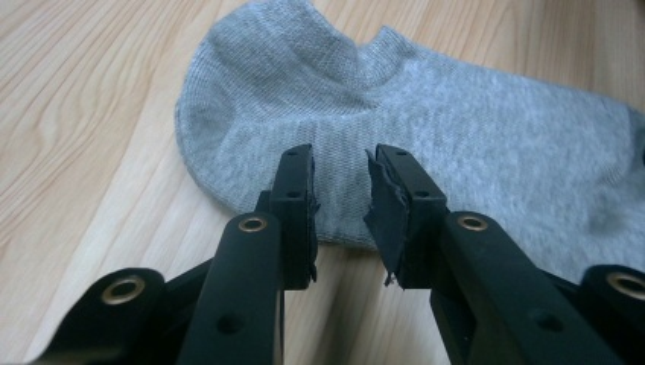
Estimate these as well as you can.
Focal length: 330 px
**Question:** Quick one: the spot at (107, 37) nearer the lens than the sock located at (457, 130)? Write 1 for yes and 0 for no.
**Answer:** 0

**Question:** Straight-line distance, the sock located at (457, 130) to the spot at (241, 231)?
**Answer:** approx. 0.080 meters

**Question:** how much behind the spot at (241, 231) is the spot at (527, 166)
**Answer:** approx. 0.038 meters

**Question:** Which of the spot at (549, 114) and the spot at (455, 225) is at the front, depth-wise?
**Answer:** the spot at (455, 225)

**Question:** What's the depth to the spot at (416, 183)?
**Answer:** approx. 0.078 meters

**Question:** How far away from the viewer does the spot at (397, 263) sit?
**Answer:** approx. 0.078 meters

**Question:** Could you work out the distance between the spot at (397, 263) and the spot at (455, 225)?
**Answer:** approx. 0.017 meters

